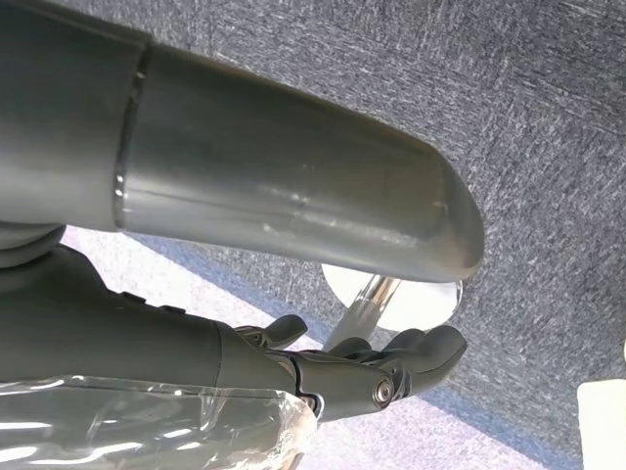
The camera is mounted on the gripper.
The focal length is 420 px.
- depth separation the point at (586, 199) to the point at (317, 308) (cm): 46.4
- the point at (358, 99) depth from viewpoint (cm): 67.3
- depth of the point at (365, 448) (cm): 130.4
- the point at (567, 88) depth (cm): 51.6
- the point at (543, 51) observed depth (cm): 50.8
